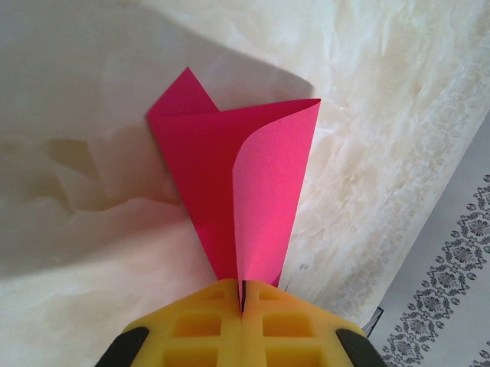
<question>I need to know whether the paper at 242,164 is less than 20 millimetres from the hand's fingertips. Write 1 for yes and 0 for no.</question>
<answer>0</answer>
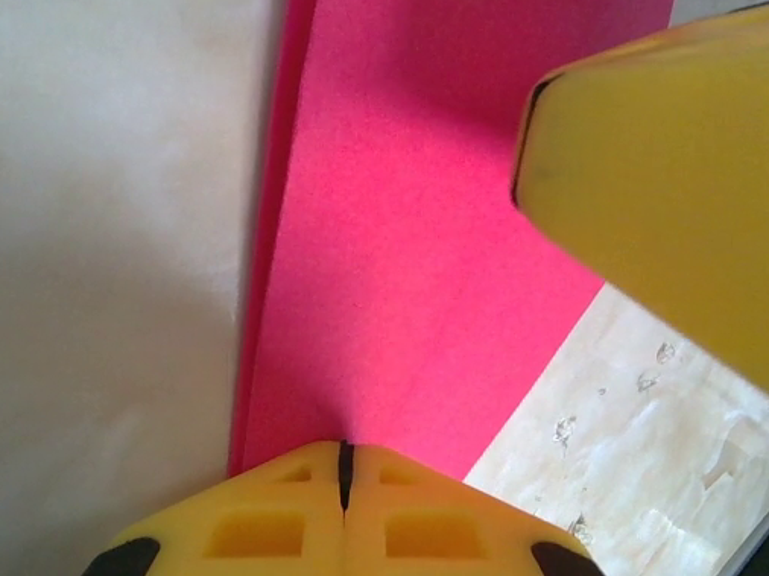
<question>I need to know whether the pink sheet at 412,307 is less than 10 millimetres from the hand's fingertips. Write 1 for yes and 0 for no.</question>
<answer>0</answer>
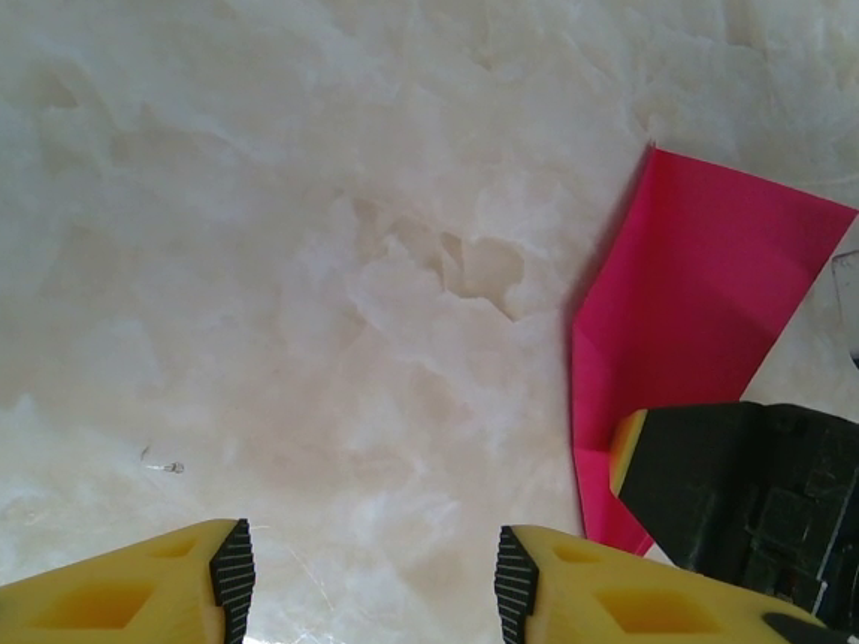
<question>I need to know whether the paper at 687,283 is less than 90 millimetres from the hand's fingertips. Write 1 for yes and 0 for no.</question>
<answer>0</answer>
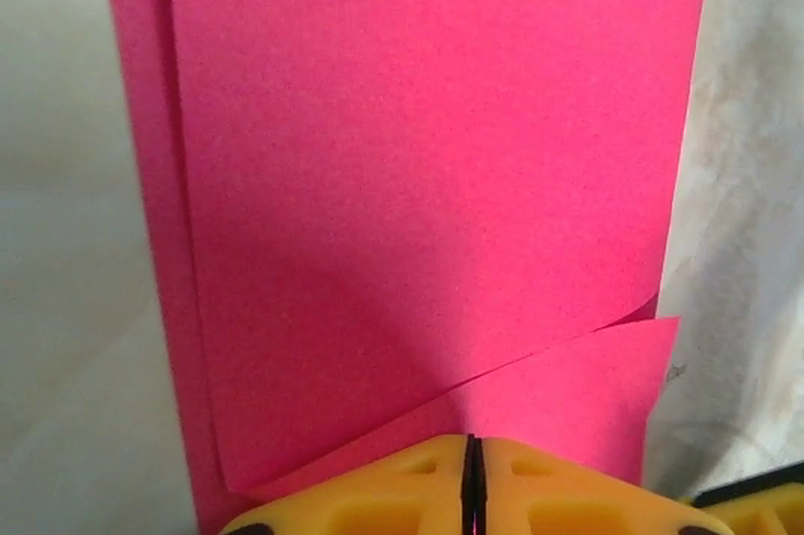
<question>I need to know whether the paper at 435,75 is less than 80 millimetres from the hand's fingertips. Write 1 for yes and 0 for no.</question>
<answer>1</answer>
